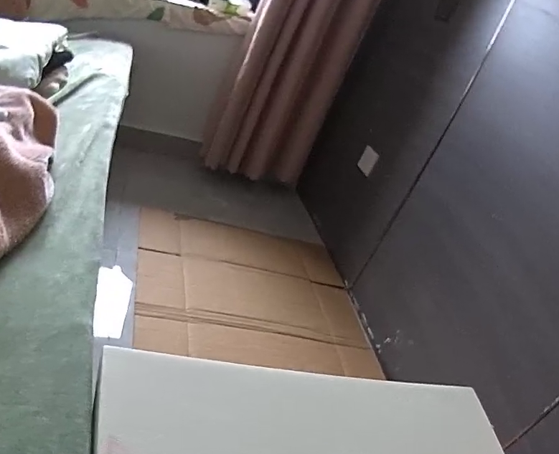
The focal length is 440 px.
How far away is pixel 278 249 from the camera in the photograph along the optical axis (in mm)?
1526

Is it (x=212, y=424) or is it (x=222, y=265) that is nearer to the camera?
(x=212, y=424)

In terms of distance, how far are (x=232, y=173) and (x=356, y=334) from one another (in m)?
0.84

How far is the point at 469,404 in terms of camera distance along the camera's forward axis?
0.47 m

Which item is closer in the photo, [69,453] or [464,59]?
[69,453]

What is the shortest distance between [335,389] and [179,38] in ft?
5.03

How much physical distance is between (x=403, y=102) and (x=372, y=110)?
18.5 cm

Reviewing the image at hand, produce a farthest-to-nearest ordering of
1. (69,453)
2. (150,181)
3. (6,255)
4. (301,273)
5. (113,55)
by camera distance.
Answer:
1. (150,181)
2. (301,273)
3. (113,55)
4. (6,255)
5. (69,453)

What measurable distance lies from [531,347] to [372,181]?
0.82 meters

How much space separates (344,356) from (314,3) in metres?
1.22

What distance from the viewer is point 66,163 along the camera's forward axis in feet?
1.87

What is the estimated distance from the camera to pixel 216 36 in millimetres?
1614

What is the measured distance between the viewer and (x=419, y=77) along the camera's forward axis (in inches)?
53.39

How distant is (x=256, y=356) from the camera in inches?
41.03

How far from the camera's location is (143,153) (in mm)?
1767

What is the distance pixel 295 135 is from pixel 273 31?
1.483 ft

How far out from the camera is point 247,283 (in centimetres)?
128.5

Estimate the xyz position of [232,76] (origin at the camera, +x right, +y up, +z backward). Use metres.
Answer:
(-0.158, 0.591, -1.641)

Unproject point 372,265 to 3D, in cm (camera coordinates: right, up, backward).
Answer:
(29.4, -11.1, -138.6)

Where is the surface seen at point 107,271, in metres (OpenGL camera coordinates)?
(-0.444, -0.105, -1.087)

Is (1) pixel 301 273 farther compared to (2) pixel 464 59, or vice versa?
(1) pixel 301 273

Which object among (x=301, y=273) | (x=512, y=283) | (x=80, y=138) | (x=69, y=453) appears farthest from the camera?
(x=301, y=273)

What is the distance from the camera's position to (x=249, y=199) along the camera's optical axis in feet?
5.80
